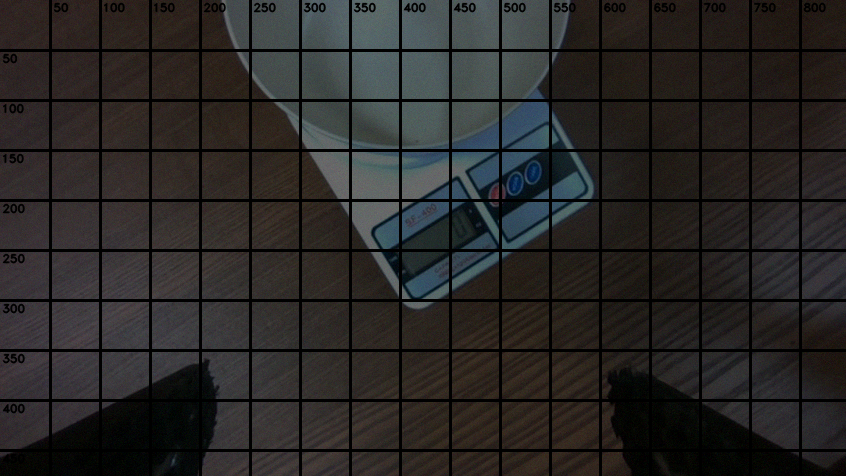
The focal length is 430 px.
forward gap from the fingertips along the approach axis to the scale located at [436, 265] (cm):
17.3
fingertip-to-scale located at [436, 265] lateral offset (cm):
right 0.9
